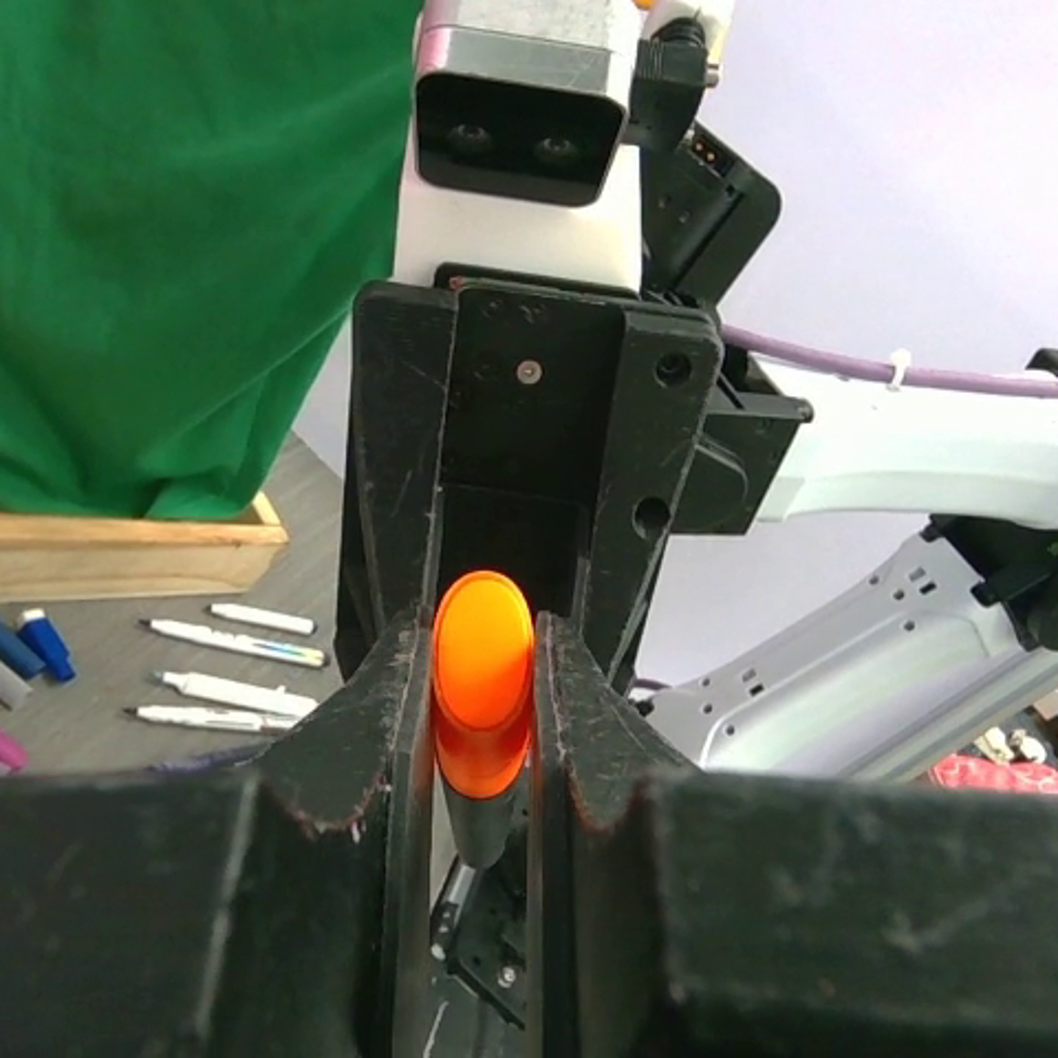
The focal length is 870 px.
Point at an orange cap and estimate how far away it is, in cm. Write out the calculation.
Location: (483, 638)
Edges: (482, 571), (482, 799)
Size in pixels = 799 - 571 = 228 px
True size ≈ 3.5 cm
Distance = focal length * true size / size in pixels = 870 * 3.5 / 228 = 13.4 cm
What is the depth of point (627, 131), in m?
0.181
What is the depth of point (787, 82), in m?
0.660
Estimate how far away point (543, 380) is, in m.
0.197
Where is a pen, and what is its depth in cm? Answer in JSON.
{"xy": [175, 629], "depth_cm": 50.4}
